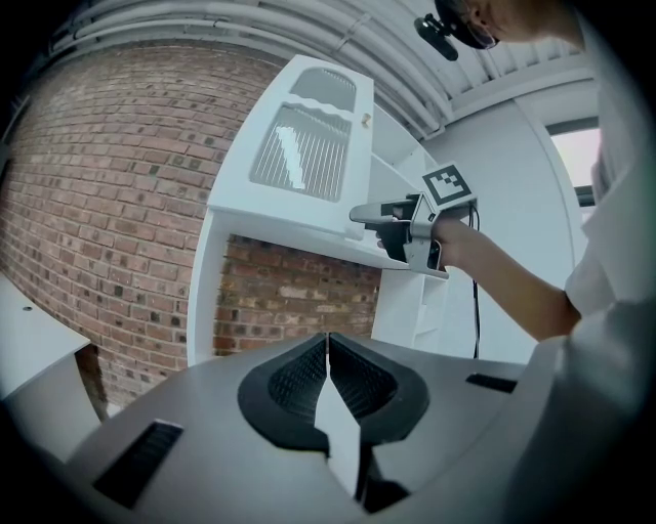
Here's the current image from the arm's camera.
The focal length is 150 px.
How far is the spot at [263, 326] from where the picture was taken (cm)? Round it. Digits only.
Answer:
56
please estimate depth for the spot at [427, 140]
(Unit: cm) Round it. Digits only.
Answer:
121
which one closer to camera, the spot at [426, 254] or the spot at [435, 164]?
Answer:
spot at [426, 254]
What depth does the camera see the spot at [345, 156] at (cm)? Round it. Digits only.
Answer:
35
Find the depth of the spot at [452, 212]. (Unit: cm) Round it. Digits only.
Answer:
18
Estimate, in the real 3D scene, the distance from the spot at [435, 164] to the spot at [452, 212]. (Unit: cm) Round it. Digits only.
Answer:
82
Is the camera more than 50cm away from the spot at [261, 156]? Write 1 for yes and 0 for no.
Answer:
0
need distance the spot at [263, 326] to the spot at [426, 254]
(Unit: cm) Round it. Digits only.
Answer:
60
